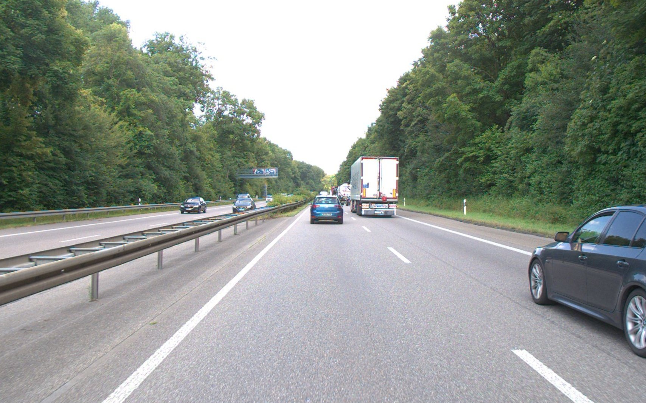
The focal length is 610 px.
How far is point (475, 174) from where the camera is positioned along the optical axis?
50.4m

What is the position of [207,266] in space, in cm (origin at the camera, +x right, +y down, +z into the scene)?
(-248, 134, 1325)

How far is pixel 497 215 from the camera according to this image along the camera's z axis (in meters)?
34.7

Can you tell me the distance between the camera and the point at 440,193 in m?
63.3

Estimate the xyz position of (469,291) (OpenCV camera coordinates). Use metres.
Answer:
(2.34, 1.37, 9.74)

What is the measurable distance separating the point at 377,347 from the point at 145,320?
3.11m

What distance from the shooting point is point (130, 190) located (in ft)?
189

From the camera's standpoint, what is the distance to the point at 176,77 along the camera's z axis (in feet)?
262

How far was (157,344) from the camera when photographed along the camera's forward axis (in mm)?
6208

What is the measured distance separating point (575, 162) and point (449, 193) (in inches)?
1186

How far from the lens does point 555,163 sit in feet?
103

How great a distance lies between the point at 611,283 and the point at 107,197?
1964 inches

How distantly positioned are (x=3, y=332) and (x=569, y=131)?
77.5ft

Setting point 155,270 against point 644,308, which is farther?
point 155,270

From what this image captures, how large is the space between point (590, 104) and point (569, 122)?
1551 millimetres

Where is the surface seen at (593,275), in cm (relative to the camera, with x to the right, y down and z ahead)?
(319, 83, 714)

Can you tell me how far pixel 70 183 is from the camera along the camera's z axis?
141ft

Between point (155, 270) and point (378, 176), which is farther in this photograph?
point (378, 176)

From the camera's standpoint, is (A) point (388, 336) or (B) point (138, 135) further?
(B) point (138, 135)

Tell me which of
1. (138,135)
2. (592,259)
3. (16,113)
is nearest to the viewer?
(592,259)

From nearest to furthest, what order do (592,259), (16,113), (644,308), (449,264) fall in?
(644,308) < (592,259) < (449,264) < (16,113)

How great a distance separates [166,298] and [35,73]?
26.1 meters

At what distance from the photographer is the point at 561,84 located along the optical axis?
97.5 ft
